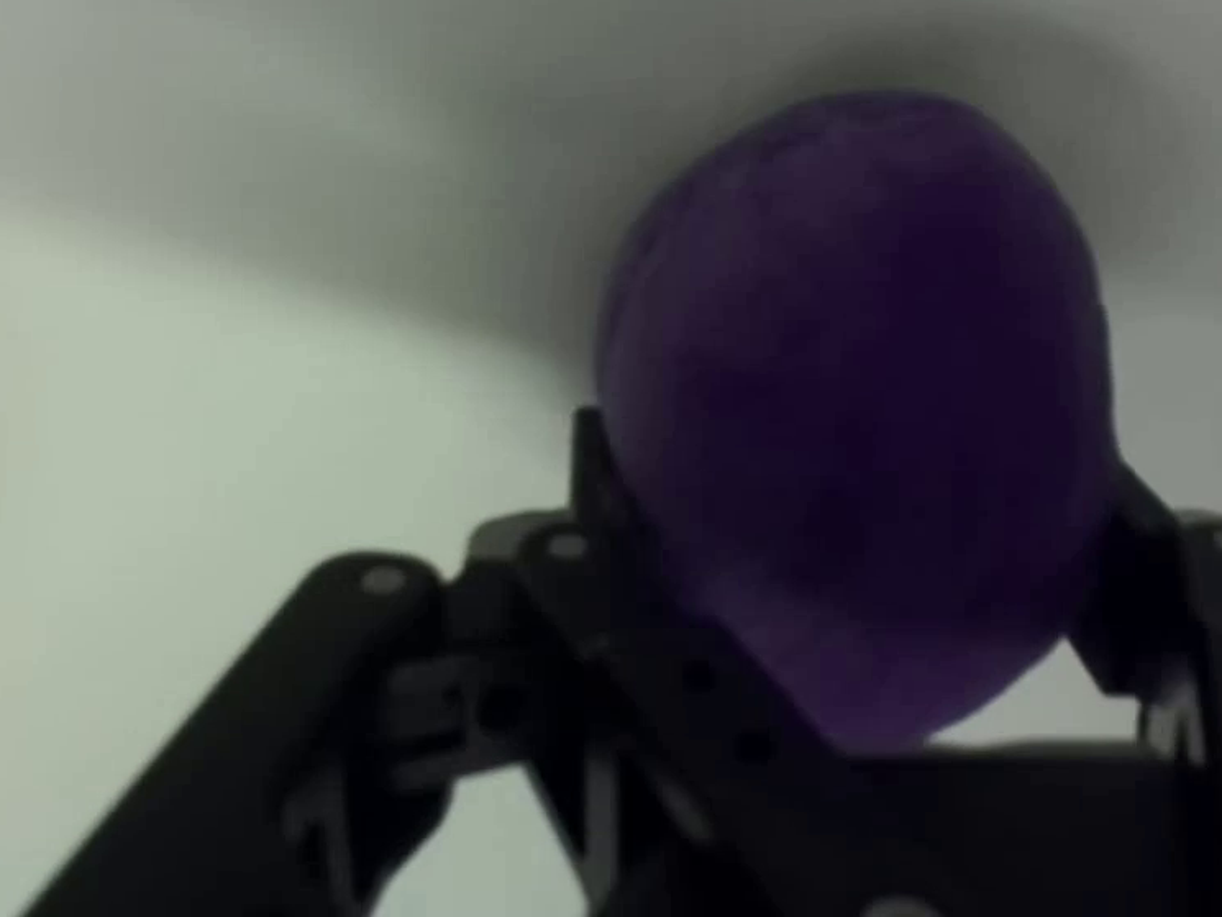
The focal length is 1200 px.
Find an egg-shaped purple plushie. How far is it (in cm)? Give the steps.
Location: (857, 328)
Opposite edges: (720, 149), (1034, 660)
Size in pixels = sqrt((1034 - 720)^2 + (660 - 149)^2) = 600 px
Physical size ≈ 6.9 cm
Distance from the camera = focal length * physical size / size in pixels = 1200 * 6.9 / 600 = 13.8 cm
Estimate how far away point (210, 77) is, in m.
0.155
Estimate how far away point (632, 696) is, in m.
0.094
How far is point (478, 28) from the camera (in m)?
0.155
